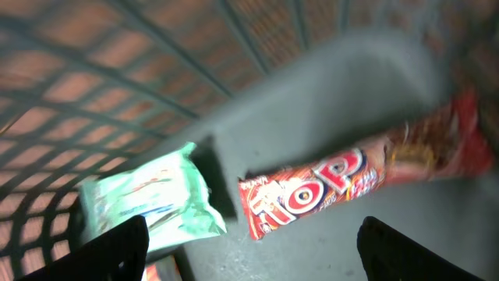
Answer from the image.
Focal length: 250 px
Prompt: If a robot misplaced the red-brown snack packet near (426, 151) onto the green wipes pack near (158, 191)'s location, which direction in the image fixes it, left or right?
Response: right

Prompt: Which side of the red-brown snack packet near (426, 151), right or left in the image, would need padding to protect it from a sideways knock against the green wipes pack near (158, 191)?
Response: left

